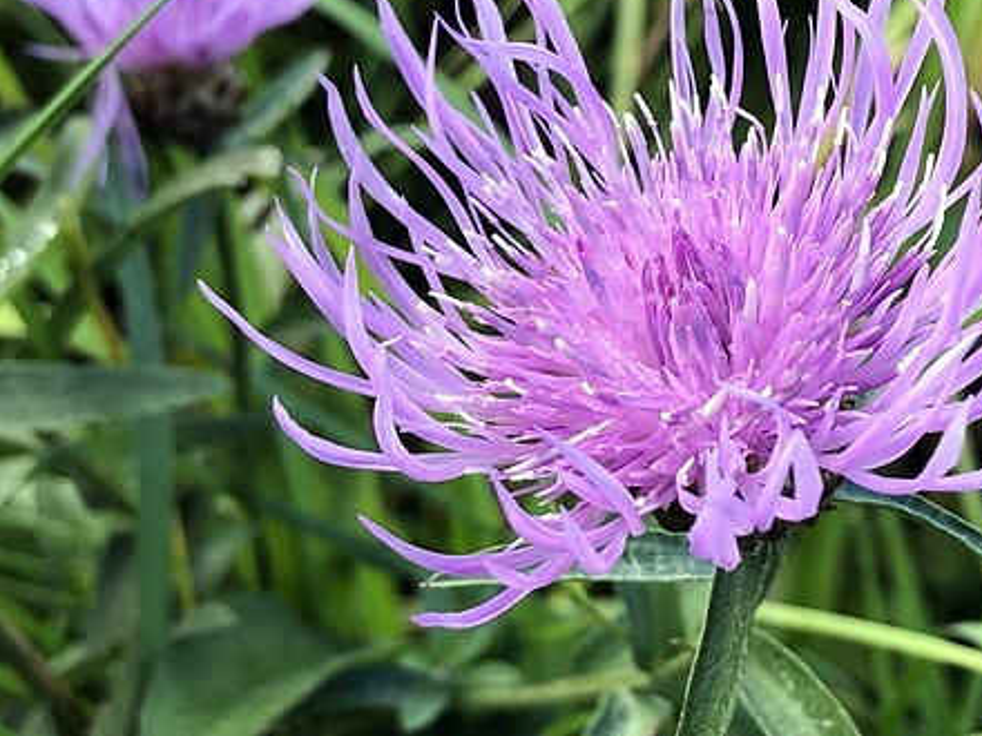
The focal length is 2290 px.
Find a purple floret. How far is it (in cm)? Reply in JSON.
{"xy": [686, 275], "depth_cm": 13.9}
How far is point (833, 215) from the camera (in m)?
0.140
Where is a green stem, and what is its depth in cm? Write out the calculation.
Pixel: (150, 458)
Endpoints: (114, 168), (155, 659)
Apparent span = sqrt((155 - 114)^2 + (659 - 168)^2) = 493 px
Actual span: about 3.9 cm
Distance = focal length * actual span / apparent span = 2290 * 3.9 / 493 = 18.1 cm
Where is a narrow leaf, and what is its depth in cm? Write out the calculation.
Pixel: (628, 569)
Endpoints: (425, 585), (708, 563)
Apparent span = sqrt((708 - 425)^2 + (585 - 563)^2) = 284 px
Actual span: about 1.6 cm
Distance = focal length * actual span / apparent span = 2290 * 1.6 / 284 = 12.9 cm
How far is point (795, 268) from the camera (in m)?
0.137
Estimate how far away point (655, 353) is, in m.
0.135
